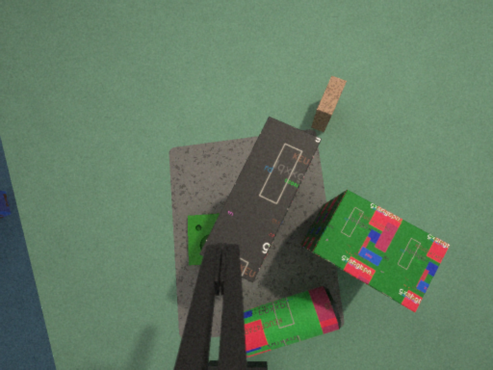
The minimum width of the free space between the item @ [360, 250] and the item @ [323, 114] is 0.11 meters.
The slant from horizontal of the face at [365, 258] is 0°.
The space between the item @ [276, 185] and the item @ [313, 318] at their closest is 0.05 meters.
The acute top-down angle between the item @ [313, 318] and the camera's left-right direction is 18°.
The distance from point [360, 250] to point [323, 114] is 0.19 meters.
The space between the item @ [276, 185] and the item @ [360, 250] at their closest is 0.04 meters.
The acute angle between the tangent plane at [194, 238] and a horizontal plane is 0°.
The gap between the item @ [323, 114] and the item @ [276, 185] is 0.08 meters.
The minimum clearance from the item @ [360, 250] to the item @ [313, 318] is 0.03 meters.
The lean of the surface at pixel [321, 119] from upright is 0°.
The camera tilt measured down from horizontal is 79°.
